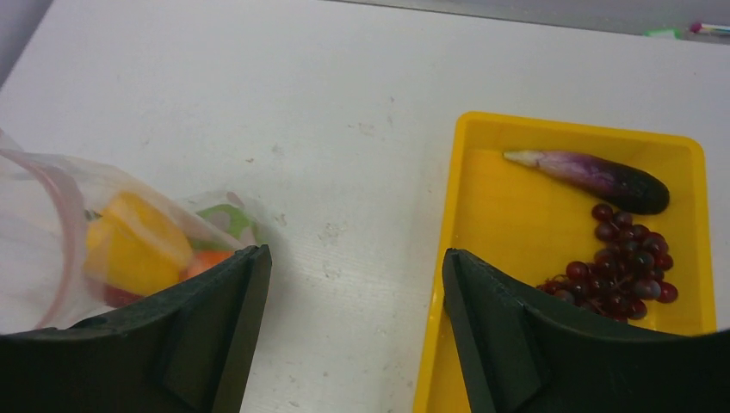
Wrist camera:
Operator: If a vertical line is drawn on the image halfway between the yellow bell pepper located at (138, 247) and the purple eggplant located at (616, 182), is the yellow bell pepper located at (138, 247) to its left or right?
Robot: left
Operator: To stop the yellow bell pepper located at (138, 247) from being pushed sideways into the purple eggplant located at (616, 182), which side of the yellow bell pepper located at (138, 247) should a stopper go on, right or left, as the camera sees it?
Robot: right
